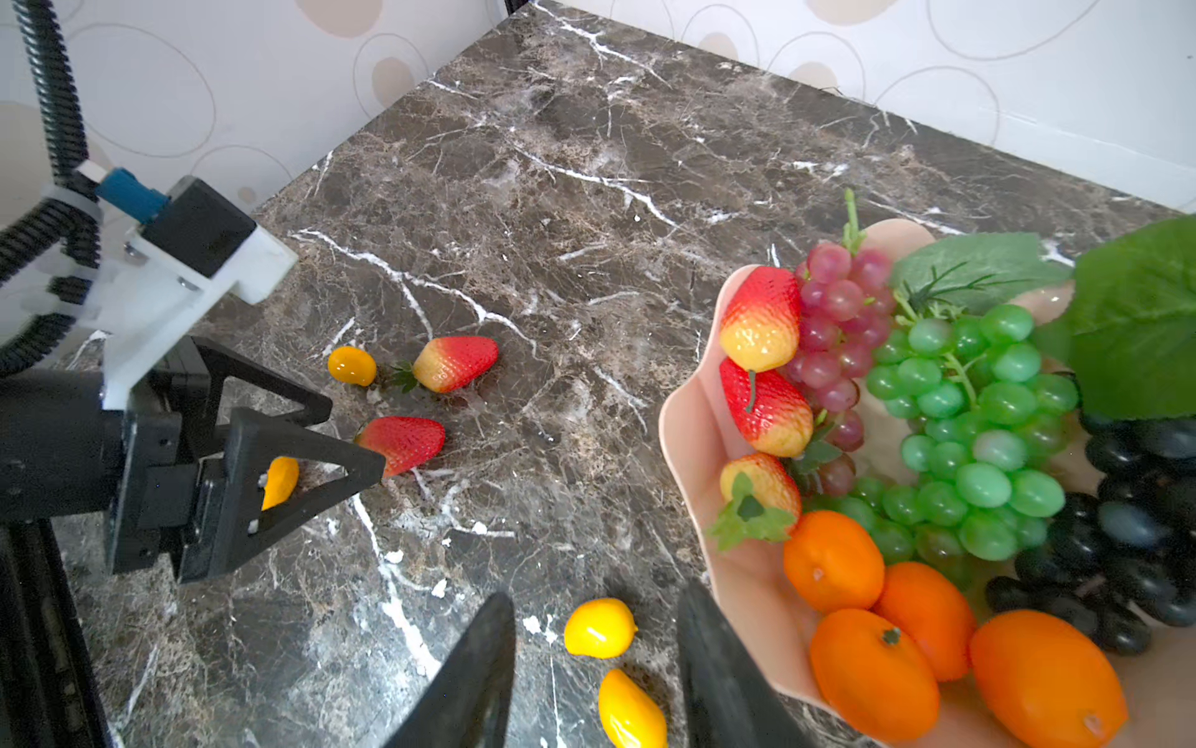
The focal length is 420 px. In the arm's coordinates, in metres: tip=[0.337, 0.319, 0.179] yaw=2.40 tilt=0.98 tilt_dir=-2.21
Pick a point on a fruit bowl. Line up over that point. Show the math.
Fruit bowl: at (692, 421)
Going straight down, the gripper lands at: (638, 613)
Gap right in the image: about 0.038 m
Gap up in the image: about 0.083 m
Image right, in the arm's axes = (cos(yaw), sin(yaw)) = (cos(2.40), sin(2.40)) = (-0.737, 0.675)
Image up, in the arm's axes = (-sin(yaw), cos(yaw)) = (-0.675, -0.737)
Move = gap right * image right + gap up * image up = 0.038 * (-0.737, 0.675) + 0.083 * (-0.675, -0.737) = (-0.084, -0.036) m
Goal = tip + move = (0.337, 0.319) + (-0.084, -0.036) = (0.253, 0.283) m
Length of the move = sqrt((-0.084)^2 + (-0.036)^2) = 0.091 m
Lined up before the move (within 0.02 m)? 0.091 >= 0.02, so no
